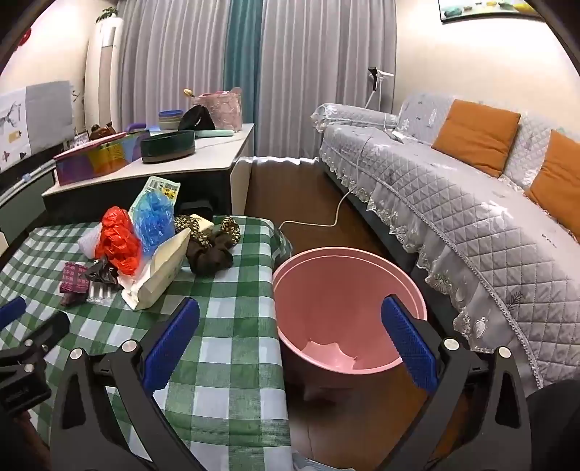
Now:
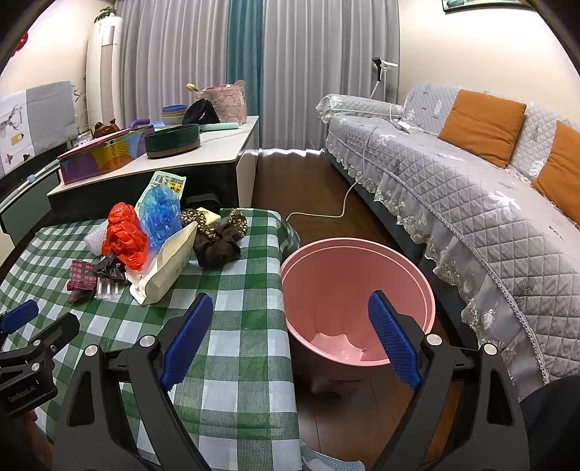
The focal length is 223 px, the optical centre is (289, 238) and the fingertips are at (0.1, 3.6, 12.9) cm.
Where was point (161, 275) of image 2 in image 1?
[153, 281]
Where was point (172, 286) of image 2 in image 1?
[164, 291]
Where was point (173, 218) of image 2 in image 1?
[166, 224]
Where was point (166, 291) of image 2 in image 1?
[158, 297]
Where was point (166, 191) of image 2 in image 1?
[160, 196]
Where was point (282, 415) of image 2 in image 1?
[274, 421]
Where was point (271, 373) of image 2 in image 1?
[262, 380]
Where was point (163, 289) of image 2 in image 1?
[155, 295]
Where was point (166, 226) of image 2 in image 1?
[159, 232]
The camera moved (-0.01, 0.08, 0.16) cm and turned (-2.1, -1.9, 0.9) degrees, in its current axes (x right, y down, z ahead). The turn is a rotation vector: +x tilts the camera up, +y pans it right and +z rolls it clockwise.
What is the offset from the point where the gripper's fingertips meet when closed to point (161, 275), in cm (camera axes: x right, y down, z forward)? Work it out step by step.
Match in image 1: (153, 281)
Lens distortion: too large to triangulate
Depth ≈ 20.4 cm
Right of the camera ≈ -13.4 cm
Down from the camera ≈ 4.0 cm
From the fingertips = (right, down, depth) - fingertips = (-13.4, 4.0, 20.4) - (0.1, 3.6, 12.9) = (-13.5, 0.4, 7.5) cm
Is that point where the fingertips would close? no
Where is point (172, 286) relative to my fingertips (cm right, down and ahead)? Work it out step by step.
Match in image 1: (164, 291)
Lens distortion: too large to triangulate
Depth ≈ 25.8 cm
Right of the camera ≈ -15.3 cm
Down from the camera ≈ 6.3 cm
From the fingertips = (right, down, depth) - fingertips = (-15.3, 6.3, 25.8) - (0.1, 3.6, 12.9) = (-15.4, 2.7, 12.9) cm
Is that point where the fingertips would close? no
